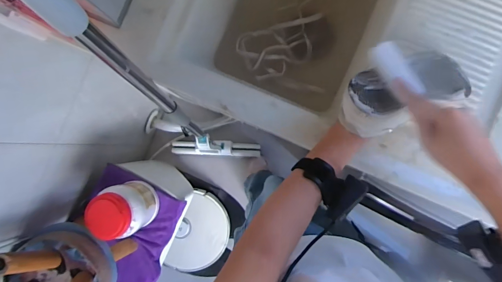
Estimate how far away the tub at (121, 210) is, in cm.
90.4
